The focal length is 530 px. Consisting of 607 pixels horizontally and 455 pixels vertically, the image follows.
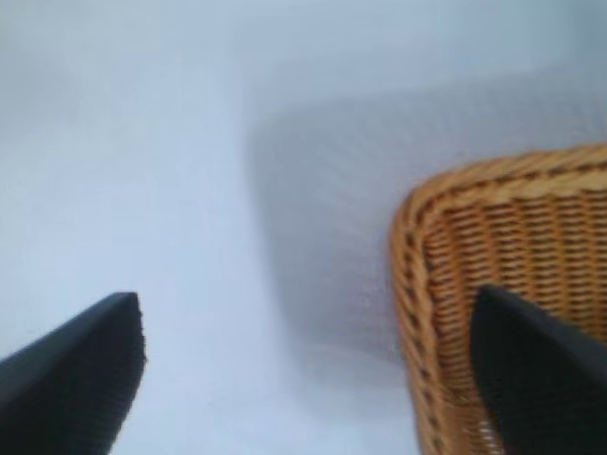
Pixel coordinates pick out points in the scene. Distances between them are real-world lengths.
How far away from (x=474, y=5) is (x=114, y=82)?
0.201 m

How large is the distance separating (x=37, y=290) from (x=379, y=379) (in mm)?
203

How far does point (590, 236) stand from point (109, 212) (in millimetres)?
279

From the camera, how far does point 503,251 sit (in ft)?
1.025

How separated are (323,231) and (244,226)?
4.5cm

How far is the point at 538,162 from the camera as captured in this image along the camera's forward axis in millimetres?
293

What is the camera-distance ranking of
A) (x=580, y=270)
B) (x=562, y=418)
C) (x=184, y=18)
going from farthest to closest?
(x=580, y=270)
(x=184, y=18)
(x=562, y=418)

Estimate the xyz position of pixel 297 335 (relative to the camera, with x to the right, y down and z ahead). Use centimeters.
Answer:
(-0.3, 6.4, 31.3)

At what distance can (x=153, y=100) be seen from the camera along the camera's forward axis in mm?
283

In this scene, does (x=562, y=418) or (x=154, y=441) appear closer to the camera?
(x=562, y=418)

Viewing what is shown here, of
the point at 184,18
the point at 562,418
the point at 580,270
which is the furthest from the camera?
the point at 580,270

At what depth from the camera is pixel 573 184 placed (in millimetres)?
299

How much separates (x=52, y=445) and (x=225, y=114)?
0.739ft

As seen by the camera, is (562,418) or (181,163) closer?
(562,418)

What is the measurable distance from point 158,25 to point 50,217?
4.60 inches

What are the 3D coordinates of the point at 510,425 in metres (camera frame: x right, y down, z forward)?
(0.041, 0.040, 0.106)

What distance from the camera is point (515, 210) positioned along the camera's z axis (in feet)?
1.011

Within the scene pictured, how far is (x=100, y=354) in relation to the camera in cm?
10.2

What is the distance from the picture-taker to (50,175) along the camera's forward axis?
0.283 metres

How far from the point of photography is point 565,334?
0.096m

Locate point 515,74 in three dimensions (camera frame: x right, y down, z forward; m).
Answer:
(0.123, -0.088, 0.302)

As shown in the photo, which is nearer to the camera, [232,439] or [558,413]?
[558,413]

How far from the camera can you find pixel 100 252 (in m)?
0.292
